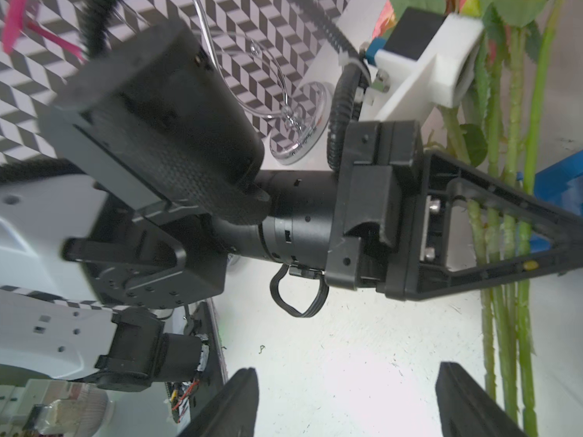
sensor-to-pixel (402, 264) distance = 10.4 cm
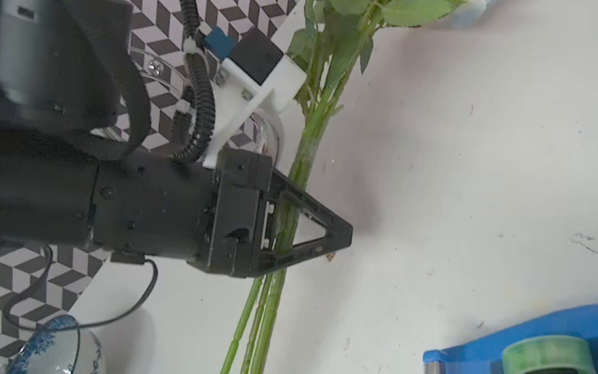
sensor-to-pixel (243, 170) distance = 25.2 cm
